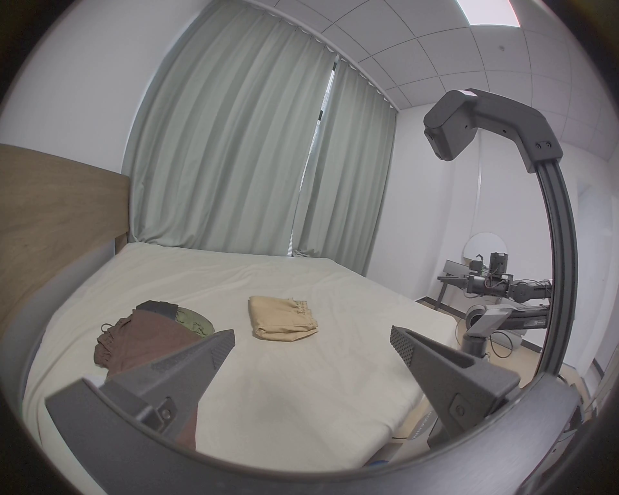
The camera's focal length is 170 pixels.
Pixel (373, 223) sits 228.1 centimeters from the camera.
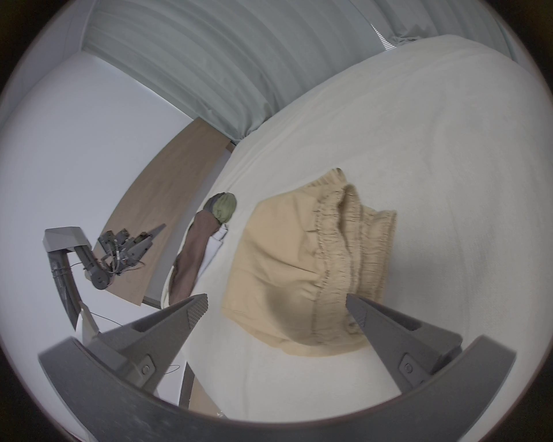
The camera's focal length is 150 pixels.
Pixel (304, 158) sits 34.7 centimeters from the camera.
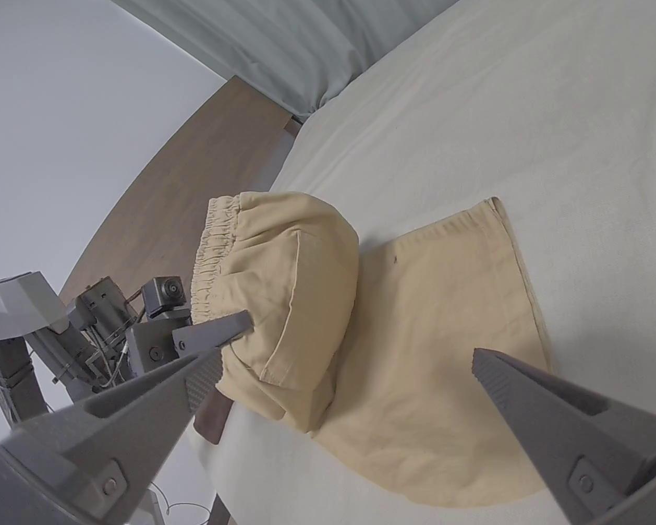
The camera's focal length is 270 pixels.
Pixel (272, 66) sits 111.7 centimeters from the camera.
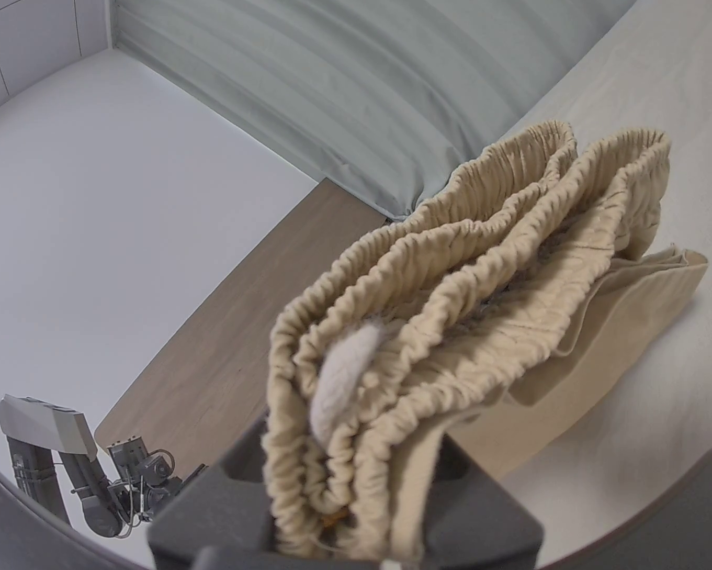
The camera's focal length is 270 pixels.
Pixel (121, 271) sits 82.4 centimeters from the camera.
